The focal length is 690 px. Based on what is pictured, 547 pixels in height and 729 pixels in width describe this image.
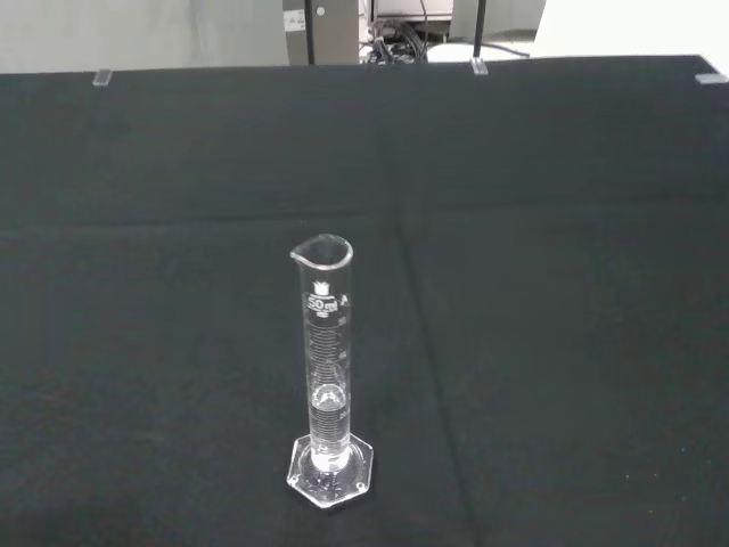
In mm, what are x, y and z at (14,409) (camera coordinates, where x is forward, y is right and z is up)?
(517, -260, -100)

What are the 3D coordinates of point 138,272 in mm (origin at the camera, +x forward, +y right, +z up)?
(631, -207, 2)

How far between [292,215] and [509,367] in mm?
273

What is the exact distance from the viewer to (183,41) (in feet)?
6.125

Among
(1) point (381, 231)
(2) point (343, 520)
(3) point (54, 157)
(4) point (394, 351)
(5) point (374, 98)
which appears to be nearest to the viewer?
(2) point (343, 520)

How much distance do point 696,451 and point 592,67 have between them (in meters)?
0.625

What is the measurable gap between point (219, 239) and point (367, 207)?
0.502 feet

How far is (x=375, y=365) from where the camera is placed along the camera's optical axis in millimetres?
555

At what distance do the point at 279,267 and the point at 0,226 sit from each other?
277 mm

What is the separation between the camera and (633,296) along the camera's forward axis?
24.49 inches

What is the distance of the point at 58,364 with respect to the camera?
1.804 feet

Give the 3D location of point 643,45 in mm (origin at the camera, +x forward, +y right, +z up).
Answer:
(1311, 513, 429)

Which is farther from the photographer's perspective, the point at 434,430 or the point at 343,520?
the point at 434,430

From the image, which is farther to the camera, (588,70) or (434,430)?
(588,70)

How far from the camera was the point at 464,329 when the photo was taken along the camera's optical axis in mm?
587

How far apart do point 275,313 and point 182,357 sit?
0.278 feet

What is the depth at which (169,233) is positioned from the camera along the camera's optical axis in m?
0.674

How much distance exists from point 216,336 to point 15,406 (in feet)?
0.505

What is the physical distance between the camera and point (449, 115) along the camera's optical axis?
860 millimetres

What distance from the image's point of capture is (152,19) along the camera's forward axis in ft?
5.928

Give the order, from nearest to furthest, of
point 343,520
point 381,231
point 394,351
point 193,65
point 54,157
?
point 343,520, point 394,351, point 381,231, point 54,157, point 193,65

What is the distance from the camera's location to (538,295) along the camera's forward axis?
621mm

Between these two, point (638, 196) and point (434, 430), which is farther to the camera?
point (638, 196)
